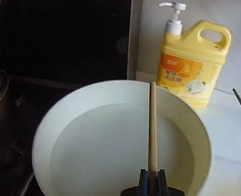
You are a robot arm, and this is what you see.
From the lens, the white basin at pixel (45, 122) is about 291 mm away.
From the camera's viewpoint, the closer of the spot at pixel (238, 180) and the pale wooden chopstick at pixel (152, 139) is the pale wooden chopstick at pixel (152, 139).
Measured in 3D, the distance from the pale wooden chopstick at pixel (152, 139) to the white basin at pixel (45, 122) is 217 mm.
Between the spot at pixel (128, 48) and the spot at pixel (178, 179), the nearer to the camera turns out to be the spot at pixel (178, 179).
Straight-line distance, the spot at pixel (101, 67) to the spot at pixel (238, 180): 387 mm.
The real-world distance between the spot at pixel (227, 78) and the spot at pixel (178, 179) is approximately 307 mm.
